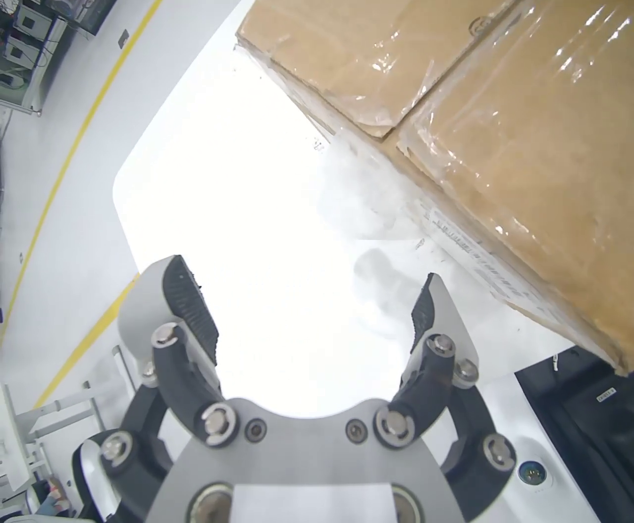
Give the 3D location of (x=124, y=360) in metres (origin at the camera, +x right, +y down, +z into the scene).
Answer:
(-1.250, 0.651, 1.539)

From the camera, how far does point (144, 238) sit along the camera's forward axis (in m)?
0.437

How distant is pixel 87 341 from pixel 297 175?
2400 mm

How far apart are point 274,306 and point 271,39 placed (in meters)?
0.269

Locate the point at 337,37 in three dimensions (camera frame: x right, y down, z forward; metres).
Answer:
(0.013, -0.103, 0.102)

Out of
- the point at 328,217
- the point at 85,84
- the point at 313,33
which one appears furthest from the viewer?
the point at 85,84

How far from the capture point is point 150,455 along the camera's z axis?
2.55 inches

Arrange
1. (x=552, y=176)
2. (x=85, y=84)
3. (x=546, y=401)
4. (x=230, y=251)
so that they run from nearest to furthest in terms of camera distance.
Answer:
(x=552, y=176) < (x=230, y=251) < (x=546, y=401) < (x=85, y=84)

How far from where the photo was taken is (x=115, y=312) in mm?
1589

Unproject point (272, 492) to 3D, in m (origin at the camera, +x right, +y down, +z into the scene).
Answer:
(-0.008, 0.047, 0.046)

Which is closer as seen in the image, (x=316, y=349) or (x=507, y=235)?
(x=507, y=235)

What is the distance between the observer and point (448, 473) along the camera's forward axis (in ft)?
0.205

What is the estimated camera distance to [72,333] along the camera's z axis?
6.216 feet

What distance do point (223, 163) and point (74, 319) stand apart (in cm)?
245.7

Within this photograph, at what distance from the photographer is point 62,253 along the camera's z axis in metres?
1.935

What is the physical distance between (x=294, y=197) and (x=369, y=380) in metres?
0.237

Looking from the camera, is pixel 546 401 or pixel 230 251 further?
pixel 546 401

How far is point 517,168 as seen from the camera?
7.7 centimetres

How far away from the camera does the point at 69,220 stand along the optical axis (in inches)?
73.45

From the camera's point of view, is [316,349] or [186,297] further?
[316,349]

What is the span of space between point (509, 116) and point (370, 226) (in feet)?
0.610

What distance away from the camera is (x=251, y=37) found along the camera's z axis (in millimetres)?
124

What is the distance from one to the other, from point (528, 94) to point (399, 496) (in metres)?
0.125
